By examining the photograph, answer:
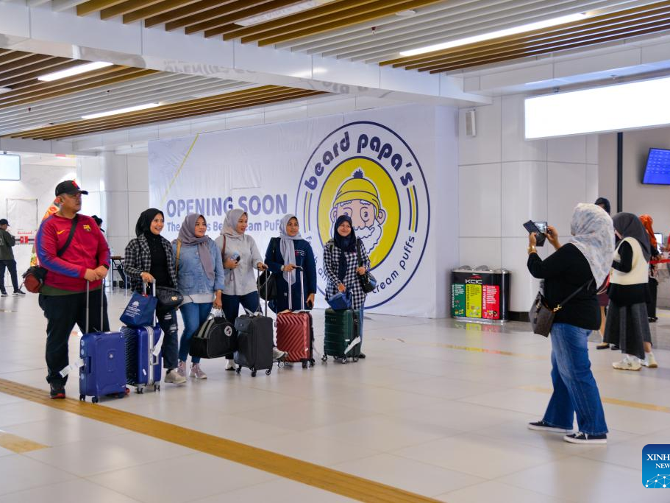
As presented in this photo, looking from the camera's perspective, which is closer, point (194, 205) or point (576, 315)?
point (576, 315)

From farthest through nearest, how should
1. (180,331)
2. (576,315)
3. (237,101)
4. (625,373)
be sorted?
1. (237,101)
2. (180,331)
3. (625,373)
4. (576,315)

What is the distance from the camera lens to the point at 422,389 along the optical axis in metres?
6.62

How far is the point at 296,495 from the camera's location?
153 inches

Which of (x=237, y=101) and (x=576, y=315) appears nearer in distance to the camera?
(x=576, y=315)

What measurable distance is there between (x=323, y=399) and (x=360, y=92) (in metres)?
5.94

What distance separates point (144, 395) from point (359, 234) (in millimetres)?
7197

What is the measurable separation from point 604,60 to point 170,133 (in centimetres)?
1011

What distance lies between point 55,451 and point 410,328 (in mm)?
6870

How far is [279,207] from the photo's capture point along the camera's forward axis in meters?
14.8

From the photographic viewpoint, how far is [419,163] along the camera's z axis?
12222 mm

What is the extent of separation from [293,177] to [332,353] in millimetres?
6774

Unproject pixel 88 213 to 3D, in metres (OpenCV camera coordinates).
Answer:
(-6.73, -1.04, 21.39)

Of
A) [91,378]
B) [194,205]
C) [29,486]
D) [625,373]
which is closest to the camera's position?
[29,486]

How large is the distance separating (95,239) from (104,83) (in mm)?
6699

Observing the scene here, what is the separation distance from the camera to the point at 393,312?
41.8 feet

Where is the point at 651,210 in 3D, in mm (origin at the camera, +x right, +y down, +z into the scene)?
(6125, -796, 15288)

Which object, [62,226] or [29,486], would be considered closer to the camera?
[29,486]

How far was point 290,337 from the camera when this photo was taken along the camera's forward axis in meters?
7.70

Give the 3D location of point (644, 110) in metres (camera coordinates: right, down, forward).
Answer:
(3.93, -1.79, 10.05)

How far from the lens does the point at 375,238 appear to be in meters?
13.0

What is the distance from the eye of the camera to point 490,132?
39.4ft

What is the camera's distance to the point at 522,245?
11.7 metres
